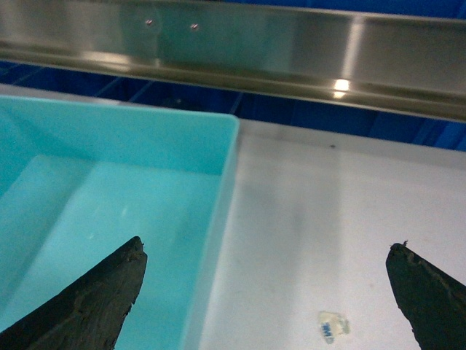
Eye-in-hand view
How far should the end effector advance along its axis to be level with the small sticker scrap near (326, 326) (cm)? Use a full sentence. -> The forward distance from the fingertips along the gripper's pointing direction to the small sticker scrap near (326, 326) is 9.2 cm.
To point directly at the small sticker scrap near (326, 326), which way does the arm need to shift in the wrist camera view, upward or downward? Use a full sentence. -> In image space, the end effector points at the small sticker scrap near (326, 326) after moving down.
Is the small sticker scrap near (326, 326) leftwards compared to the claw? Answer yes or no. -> No.
